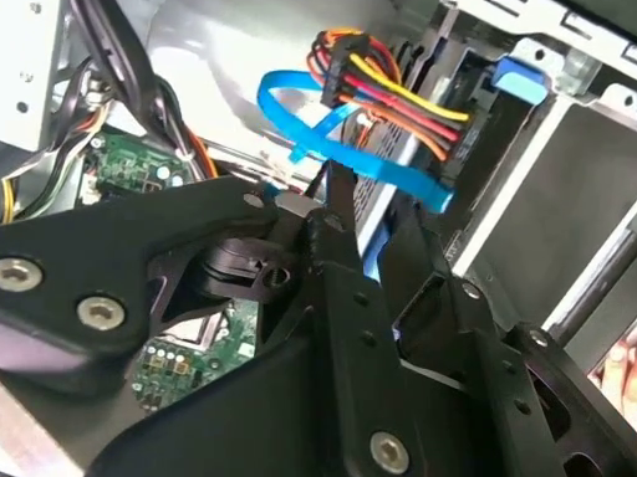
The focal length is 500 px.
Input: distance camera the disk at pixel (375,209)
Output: Close to 7.5 in.
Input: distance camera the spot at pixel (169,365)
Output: Close to 15.4 in.
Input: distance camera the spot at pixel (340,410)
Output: Close to 2.7 in.
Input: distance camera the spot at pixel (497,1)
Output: Close to 5.3 in.
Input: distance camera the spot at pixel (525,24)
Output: Close to 5.4 in.
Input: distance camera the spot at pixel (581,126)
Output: Close to 9.4 in.
